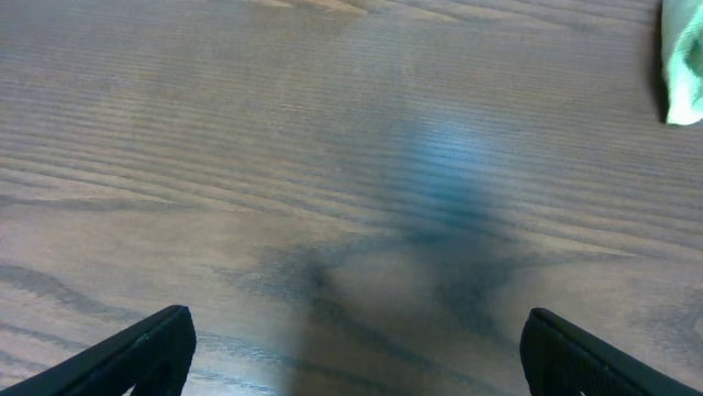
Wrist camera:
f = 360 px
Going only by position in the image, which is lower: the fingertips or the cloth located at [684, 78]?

The fingertips.

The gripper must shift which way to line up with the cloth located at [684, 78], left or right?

Right.

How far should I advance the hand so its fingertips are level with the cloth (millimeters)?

182 millimetres.

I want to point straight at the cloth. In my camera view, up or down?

Up.

